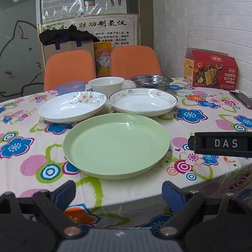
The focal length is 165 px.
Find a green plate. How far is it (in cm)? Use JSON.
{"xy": [116, 144], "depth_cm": 28.9}
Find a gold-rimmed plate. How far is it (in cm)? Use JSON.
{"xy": [143, 102], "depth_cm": 44.9}
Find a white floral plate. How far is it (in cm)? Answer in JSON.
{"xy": [72, 106], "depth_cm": 44.0}
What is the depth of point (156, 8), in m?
1.10
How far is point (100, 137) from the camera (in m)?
0.31
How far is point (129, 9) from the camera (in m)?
1.14
